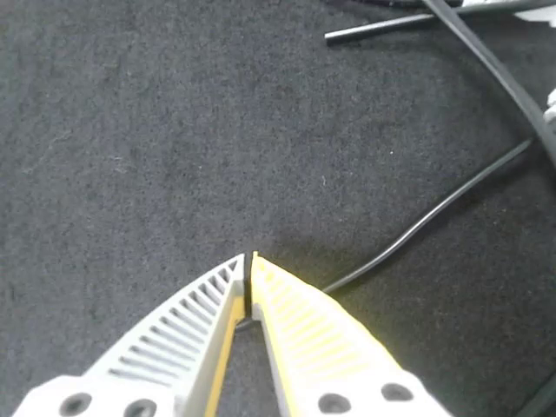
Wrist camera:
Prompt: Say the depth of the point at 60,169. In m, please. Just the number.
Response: 0.154

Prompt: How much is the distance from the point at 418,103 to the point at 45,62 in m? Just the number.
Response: 0.148

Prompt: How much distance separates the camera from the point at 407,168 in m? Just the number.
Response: 0.140

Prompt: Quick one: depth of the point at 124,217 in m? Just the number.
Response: 0.149

